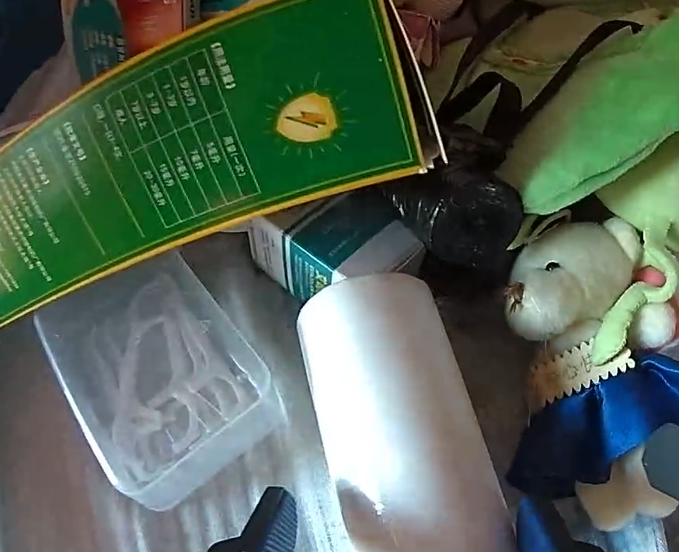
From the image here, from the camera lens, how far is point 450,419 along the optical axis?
0.366 ft

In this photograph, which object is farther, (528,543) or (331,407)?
(331,407)

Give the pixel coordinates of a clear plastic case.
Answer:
[162, 379]

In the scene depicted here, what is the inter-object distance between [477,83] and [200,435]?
0.501 feet

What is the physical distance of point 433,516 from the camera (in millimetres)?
97

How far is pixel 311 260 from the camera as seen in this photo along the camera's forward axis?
144 mm

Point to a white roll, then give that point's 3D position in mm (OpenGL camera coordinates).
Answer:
(404, 441), at (15, -39, -108)

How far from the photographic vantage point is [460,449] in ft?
0.35

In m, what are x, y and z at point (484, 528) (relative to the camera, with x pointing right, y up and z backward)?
(0.033, -0.058, -0.096)

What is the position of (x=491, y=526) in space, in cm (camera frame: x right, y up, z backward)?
(3.5, -5.8, -9.6)

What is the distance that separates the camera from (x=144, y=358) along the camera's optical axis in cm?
15.0

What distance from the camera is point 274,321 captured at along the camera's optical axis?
168 mm

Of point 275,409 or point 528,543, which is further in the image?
point 275,409

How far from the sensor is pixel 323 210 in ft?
0.50

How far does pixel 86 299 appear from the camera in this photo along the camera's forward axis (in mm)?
159

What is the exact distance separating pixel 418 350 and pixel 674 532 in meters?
0.13

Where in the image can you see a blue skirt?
(590,425)

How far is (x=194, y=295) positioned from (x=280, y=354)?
37 millimetres

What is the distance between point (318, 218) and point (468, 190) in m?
0.05

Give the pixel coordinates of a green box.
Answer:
[186, 161]

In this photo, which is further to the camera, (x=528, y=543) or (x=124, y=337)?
(x=124, y=337)
